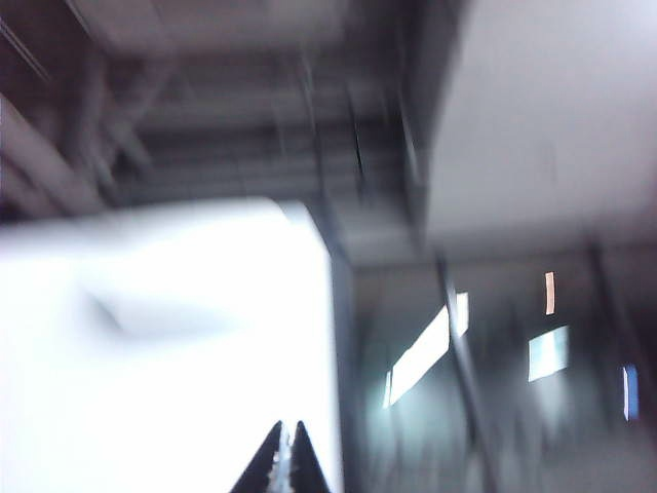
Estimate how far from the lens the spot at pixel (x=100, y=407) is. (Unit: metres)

0.300 metres

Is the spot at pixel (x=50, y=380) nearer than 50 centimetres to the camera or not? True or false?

true

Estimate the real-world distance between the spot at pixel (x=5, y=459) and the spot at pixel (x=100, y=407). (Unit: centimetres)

6.2 centimetres

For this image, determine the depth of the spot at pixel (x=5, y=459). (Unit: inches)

11.2 inches

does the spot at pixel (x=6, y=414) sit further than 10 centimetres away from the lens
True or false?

true

